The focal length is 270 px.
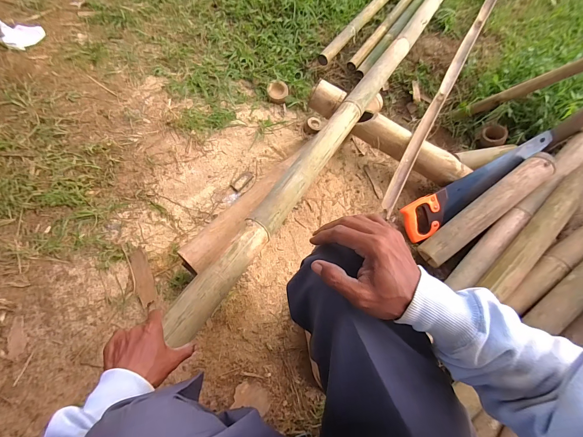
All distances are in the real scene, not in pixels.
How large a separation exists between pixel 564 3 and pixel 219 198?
5.479 feet

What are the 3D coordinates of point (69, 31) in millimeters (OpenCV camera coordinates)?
(-716, -603, 883)

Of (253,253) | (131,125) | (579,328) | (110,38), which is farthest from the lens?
(110,38)

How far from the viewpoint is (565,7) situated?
116.9 cm

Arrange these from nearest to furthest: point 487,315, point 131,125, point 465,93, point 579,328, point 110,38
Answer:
point 487,315 → point 579,328 → point 131,125 → point 110,38 → point 465,93

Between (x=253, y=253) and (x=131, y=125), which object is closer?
(x=253, y=253)

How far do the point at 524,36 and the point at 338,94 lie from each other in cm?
92.7

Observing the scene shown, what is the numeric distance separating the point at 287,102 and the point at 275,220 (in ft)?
1.831

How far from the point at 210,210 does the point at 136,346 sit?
414 mm

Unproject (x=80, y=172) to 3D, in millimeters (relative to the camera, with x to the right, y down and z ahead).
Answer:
(-559, -123, 723)

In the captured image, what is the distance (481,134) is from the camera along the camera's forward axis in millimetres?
971

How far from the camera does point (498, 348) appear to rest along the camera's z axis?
257mm

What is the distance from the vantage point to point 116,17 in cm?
94.7

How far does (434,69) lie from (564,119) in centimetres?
45.1

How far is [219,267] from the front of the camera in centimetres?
49.7

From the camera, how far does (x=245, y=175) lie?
2.661ft

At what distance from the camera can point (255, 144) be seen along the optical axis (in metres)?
0.850

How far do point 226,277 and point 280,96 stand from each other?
0.693 m

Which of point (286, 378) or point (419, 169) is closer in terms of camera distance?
point (286, 378)

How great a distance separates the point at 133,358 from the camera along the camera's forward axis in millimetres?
381

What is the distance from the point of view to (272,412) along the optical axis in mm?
624

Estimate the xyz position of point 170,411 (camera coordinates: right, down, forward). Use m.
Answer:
(-0.113, 0.180, 0.255)
